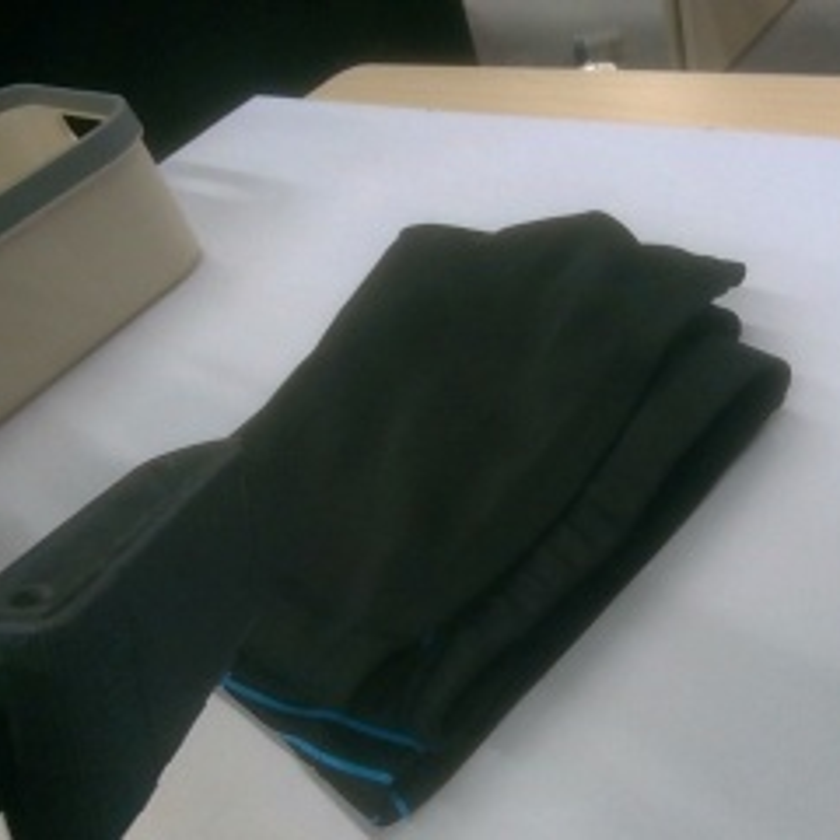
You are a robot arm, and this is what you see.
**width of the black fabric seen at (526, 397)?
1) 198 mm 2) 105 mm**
1

